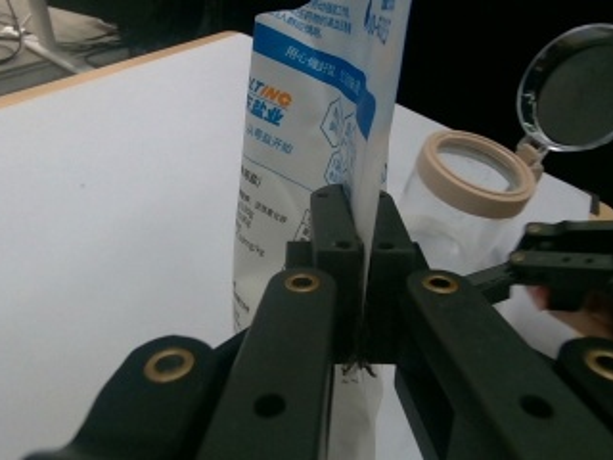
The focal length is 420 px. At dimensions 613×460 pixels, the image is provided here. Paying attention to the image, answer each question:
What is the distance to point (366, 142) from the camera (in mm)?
90

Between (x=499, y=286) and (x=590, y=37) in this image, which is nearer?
(x=499, y=286)

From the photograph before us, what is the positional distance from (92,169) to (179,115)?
11.0 cm

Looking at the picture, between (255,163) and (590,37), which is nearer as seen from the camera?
(255,163)

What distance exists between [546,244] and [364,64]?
17.8 cm

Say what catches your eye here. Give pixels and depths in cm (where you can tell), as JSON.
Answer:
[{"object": "pouch", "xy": [317, 123], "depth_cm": 13.3}, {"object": "jar", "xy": [474, 181]}]

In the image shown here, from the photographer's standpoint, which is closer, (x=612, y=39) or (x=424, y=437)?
(x=424, y=437)

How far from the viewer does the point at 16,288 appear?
0.25 metres

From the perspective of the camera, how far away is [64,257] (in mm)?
275

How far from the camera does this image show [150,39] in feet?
5.73

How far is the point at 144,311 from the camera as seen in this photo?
0.847 ft

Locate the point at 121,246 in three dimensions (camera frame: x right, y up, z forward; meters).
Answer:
(-0.127, -0.011, 0.291)

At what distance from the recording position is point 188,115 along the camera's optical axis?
42.0 cm

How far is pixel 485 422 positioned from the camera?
4.8cm

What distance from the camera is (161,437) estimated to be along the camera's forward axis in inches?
1.92

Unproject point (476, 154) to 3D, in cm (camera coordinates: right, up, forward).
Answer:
(12.6, 5.6, 30.3)

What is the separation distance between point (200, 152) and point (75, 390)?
22.5 cm

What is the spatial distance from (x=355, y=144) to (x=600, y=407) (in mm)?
69
